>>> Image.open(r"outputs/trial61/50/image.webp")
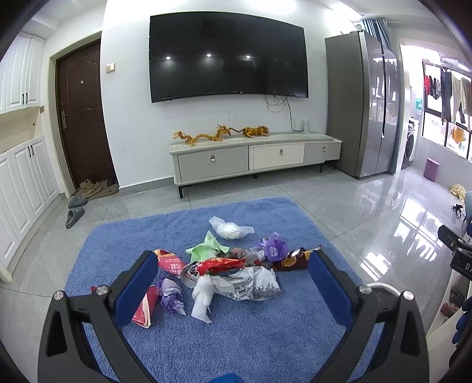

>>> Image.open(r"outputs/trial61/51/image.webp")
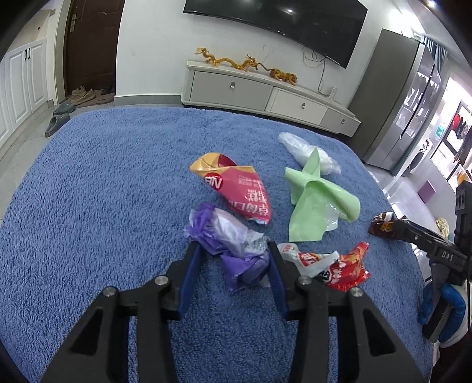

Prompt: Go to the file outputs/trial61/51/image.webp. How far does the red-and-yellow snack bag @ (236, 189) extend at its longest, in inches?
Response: 2.9 inches

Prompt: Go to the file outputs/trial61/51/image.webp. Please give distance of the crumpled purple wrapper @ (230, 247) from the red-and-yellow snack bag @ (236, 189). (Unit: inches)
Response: 1.8 inches

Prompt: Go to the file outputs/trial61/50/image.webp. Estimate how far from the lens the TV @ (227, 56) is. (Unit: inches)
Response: 47.7 inches

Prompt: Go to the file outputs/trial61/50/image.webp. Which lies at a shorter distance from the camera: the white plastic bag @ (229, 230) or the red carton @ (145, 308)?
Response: the red carton

